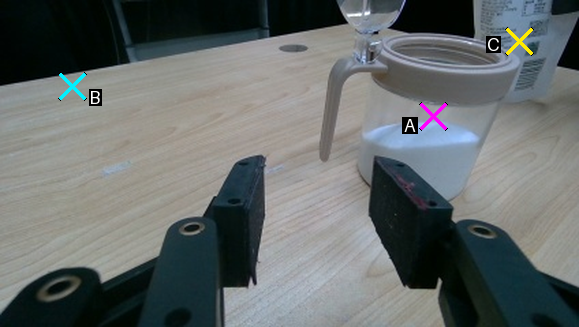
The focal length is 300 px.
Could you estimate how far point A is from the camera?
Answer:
Around 16.4 centimeters.
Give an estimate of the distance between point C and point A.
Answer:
It comes to 21.3 centimeters.
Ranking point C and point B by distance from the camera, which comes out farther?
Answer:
Probably point B.
